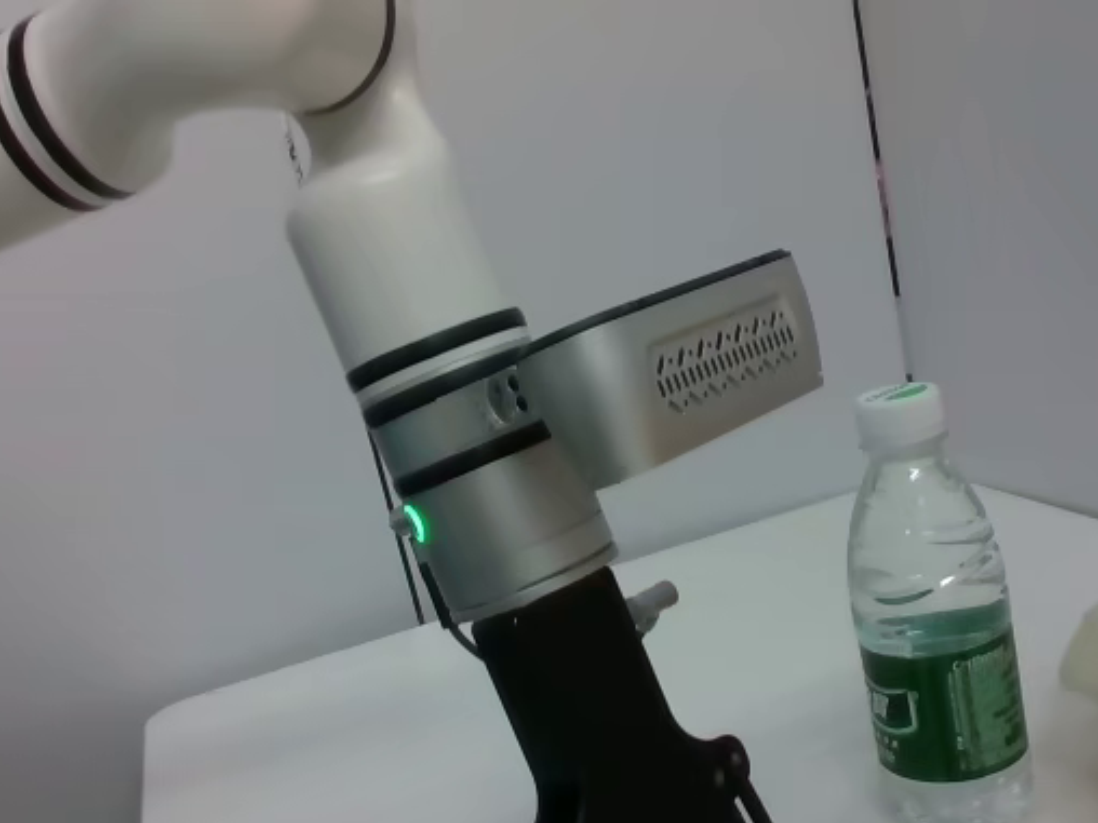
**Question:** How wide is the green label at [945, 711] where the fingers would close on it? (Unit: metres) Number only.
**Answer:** 0.057

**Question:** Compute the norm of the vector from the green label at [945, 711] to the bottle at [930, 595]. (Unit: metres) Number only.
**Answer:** 0.047

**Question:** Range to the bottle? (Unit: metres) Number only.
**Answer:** 0.491

